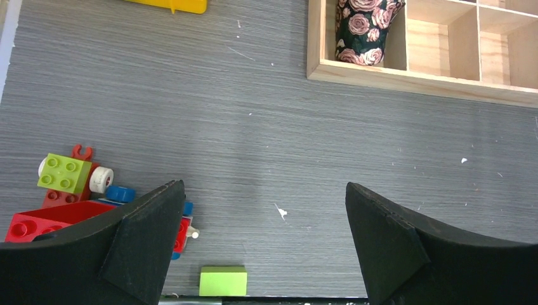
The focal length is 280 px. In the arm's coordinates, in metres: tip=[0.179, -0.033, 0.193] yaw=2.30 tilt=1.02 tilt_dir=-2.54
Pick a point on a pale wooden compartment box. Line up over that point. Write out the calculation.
Pale wooden compartment box: at (462, 50)
Where the gripper would land: (236, 189)
Gap right in the image ≈ 0.311 m
Gap up in the image ≈ 0.194 m
Image right, in the arm's axes = (cos(yaw), sin(yaw)) = (cos(2.30), sin(2.30)) = (-0.666, 0.746)
Image up, in the arm's axes = (-sin(yaw), cos(yaw)) = (-0.746, -0.666)
Move = gap right · image right + gap up · image up = 0.311 · (-0.666, 0.746) + 0.194 · (-0.746, -0.666) = (-0.352, 0.103) m
Target = tip + move = (0.179, -0.033) + (-0.352, 0.103) = (-0.173, 0.070) m
Length of the move = √((-0.352)² + 0.103²) = 0.367 m
Lined up before the move (within 0.02 m)? 0.367 ≥ 0.02, so no
